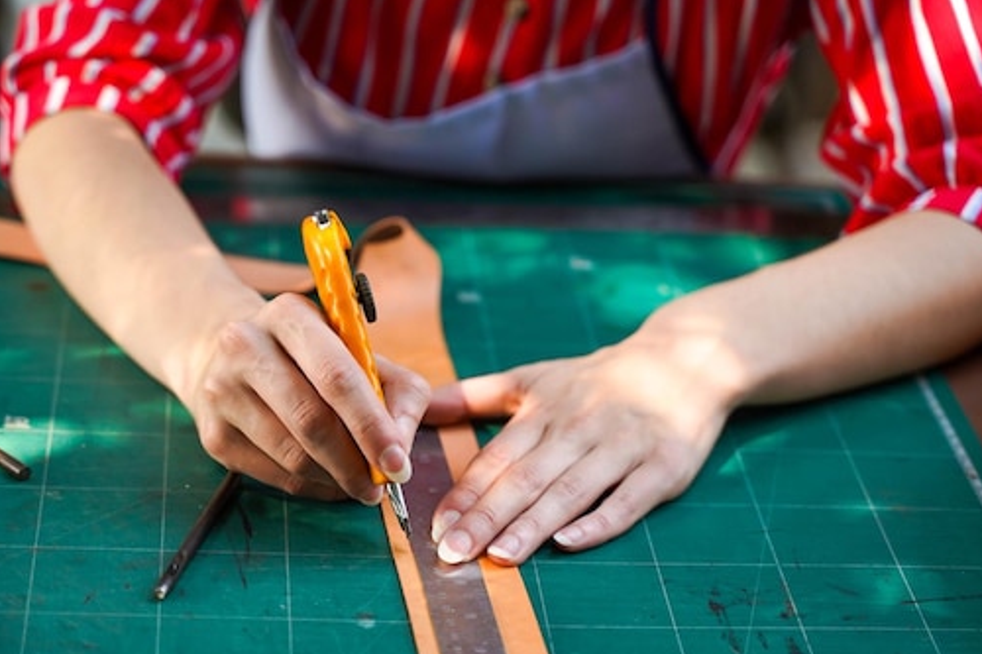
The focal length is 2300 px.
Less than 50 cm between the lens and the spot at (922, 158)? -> no
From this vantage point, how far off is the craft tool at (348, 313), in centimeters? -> It's roughly 96.8 cm from the lens.
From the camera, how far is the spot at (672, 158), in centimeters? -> About 140.1 cm.
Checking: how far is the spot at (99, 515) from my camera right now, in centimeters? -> 102.8 cm, roughly.
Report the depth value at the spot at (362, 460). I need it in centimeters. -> I'd estimate 100.7 cm.
